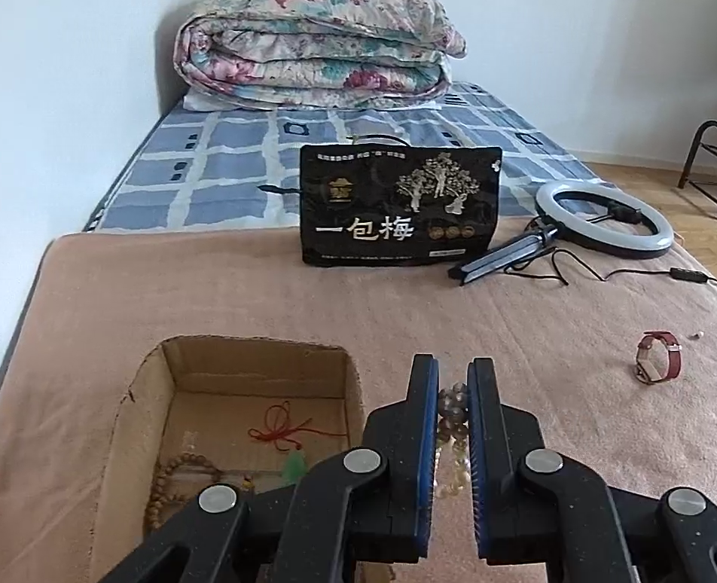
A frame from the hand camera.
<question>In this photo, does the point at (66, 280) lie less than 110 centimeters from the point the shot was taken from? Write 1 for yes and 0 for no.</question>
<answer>1</answer>
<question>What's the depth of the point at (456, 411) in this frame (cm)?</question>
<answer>11.2</answer>
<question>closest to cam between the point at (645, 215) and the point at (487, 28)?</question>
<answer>point at (645, 215)</answer>
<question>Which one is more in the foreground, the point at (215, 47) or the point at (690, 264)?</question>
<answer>point at (690, 264)</answer>
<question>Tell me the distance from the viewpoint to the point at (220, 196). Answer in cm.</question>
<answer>70.6</answer>
